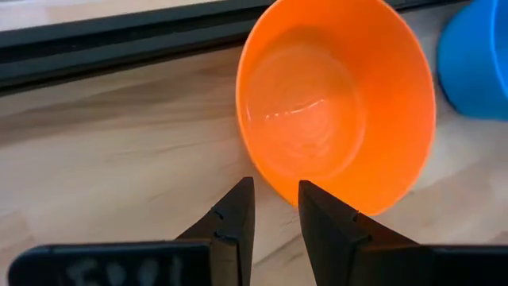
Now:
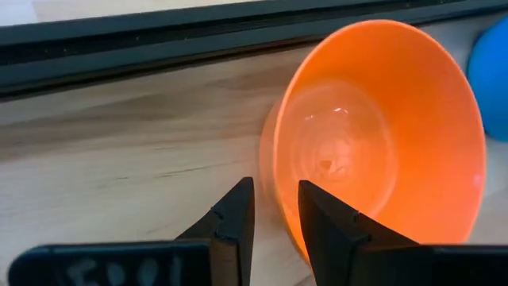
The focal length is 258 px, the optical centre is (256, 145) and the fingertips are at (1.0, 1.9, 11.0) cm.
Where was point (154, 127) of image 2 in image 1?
[149, 110]
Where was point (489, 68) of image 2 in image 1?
[454, 50]
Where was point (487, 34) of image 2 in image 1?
[454, 20]
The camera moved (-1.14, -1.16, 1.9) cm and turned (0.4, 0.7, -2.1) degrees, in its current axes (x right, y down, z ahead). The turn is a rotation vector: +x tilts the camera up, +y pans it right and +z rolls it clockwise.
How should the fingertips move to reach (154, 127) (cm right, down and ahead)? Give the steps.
In image 1: (149, 110)
Lens distortion: small
Corrected for the turn = (149, 110) rotated by (-0.4, -0.7, 2.1) degrees = (147, 108)
Parallax in y = 108 − 127 = -19 px
Pixels from centre = 108 − 145 = -37 px
Depth = (focal length × move down − pixels from centre × move ahead) / parallax = (258 × (-1.16) − (-37) × 1.9) / (-19) = (-299.28 − (-70.3)) / (-19) = -228.98 / (-19) = 12.1 cm
Right of the camera = (x − centre x) × depth / focal length = (154 − 256) × 12.1 / 258 = -4.8 cm
Down from the camera = (y − centre y) × depth / focal length = (127 − 145) × 12.1 / 258 = -0.8 cm
From the fingertips = (right, down, depth) − fingertips = (-4.8, -0.8, 12.1) − (1.0, 1.9, 11.0) = (-5.8, -2.7, 1.1) cm
Would the fingertips close on that exact spot? no
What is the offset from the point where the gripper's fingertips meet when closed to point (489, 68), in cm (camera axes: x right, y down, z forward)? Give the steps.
In image 1: (454, 50)
Lens distortion: small
Corrected for the turn = (454, 50) rotated by (-0.4, -0.7, 2.1) degrees = (452, 60)
Parallax in x = 452 − 489 = -37 px
Pixels from centre = 452 − 256 = 196 px
Depth = (focal length × move right − pixels from centre × move ahead) / parallax = (258 × (-1.14) − 196 × 1.9) / (-37) = (-294.12 − 372.4) / (-37) = -666.52 / (-37) = 18.0 cm
Right of the camera ≈ 16.5 cm
Down from the camera ≈ -5.4 cm
From the fingertips = (right, down, depth) − fingertips = (16.5, -5.4, 18.0) − (1.0, 1.9, 11.0) = (15.5, -7.3, 7.0) cm
Would the fingertips close on that exact spot? no
